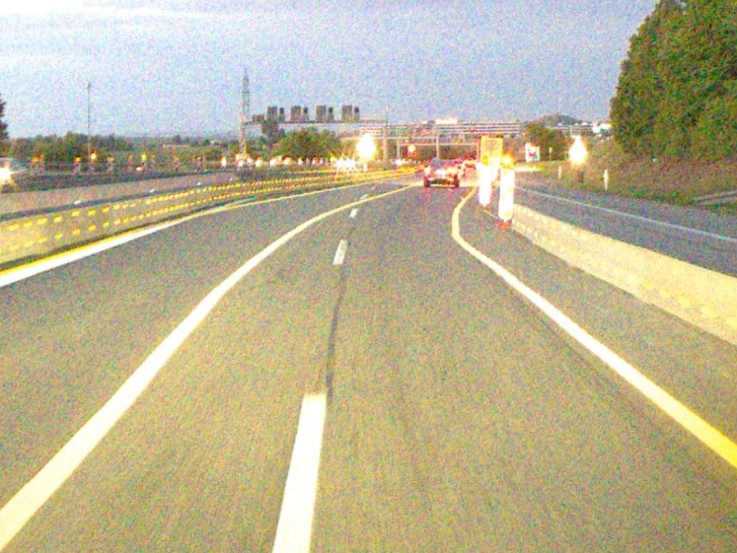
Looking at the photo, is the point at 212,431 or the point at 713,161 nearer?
the point at 212,431

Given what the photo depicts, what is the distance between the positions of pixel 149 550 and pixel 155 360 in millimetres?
5678

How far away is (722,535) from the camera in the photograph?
6767mm

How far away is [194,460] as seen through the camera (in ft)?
27.4

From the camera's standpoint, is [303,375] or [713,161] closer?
[303,375]

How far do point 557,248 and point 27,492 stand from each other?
63.6 ft

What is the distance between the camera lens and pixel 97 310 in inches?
628

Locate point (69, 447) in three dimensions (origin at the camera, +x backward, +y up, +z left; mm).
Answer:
(-8511, -832, 1536)

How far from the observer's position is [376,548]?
6.65 m

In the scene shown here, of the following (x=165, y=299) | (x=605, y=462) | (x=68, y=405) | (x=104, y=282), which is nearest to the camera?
(x=605, y=462)

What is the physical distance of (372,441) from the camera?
349 inches

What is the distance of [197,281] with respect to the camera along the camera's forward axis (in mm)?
19713

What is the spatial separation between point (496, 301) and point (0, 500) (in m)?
10.7

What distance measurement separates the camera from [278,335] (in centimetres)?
1401

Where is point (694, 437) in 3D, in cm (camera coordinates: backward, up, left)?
(-921, -85, -182)

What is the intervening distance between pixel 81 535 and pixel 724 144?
69.8 meters

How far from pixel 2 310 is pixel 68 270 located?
5330 mm

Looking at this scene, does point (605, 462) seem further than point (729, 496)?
Yes

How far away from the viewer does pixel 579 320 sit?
15.5m

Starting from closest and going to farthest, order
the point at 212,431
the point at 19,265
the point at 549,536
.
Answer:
1. the point at 549,536
2. the point at 212,431
3. the point at 19,265

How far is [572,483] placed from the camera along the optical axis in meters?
7.87

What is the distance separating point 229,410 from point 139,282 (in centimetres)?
980

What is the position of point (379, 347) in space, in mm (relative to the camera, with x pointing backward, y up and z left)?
(-13255, -538, -91)
